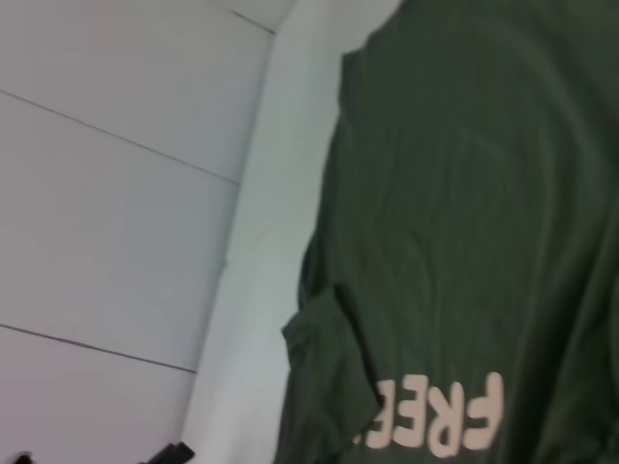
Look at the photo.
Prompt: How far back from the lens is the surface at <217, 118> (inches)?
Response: 49.2

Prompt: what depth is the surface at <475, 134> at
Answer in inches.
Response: 19.4

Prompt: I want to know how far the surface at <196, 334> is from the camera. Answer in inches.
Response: 42.4

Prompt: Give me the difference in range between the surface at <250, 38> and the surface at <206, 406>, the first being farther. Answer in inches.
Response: 16.8

